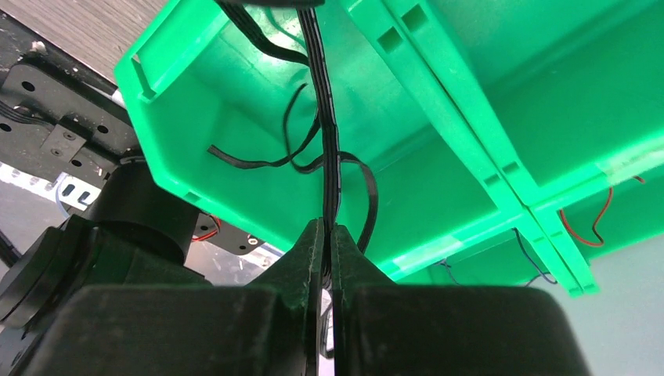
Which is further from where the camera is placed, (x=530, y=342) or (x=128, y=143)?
(x=128, y=143)

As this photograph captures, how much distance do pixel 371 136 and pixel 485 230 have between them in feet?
0.317

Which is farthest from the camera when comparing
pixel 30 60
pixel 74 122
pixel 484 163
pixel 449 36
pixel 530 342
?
pixel 74 122

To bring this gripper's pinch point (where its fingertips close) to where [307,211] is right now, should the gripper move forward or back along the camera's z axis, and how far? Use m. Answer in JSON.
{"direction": "forward", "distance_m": 0.070}

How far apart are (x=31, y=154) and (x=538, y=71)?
33.0 centimetres

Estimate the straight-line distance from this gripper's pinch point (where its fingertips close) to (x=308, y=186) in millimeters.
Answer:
87

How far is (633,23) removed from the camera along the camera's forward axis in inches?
7.06

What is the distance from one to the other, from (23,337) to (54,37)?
151 millimetres

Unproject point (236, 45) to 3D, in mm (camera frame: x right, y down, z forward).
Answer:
(-54, -80, 188)

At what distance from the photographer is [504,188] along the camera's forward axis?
16.7cm

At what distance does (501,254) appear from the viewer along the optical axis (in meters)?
0.331

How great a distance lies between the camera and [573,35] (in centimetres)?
19.2

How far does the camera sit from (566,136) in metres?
0.174

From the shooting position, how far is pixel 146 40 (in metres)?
0.151

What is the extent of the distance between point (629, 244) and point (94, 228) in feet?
1.241

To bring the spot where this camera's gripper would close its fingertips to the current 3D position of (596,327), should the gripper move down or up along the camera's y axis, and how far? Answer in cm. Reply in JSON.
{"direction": "down", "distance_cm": 10.2}

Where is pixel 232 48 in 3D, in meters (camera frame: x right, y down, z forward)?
(-0.057, -0.078, 0.188)

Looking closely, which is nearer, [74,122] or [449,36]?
[449,36]

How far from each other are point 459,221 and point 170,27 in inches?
6.82

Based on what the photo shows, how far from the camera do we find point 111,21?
17.6 cm

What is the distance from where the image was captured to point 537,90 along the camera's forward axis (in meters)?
0.199

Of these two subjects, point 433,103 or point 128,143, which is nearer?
point 433,103

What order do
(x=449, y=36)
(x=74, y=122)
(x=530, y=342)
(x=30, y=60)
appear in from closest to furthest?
(x=530, y=342)
(x=449, y=36)
(x=30, y=60)
(x=74, y=122)

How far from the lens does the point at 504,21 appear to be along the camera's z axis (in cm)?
18.6

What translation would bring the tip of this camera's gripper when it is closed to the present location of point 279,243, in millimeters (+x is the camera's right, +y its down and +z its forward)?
(-28, 14, 42)

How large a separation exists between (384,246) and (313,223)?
0.300 feet

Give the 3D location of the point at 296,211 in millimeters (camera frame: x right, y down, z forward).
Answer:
(-23, 14, 210)
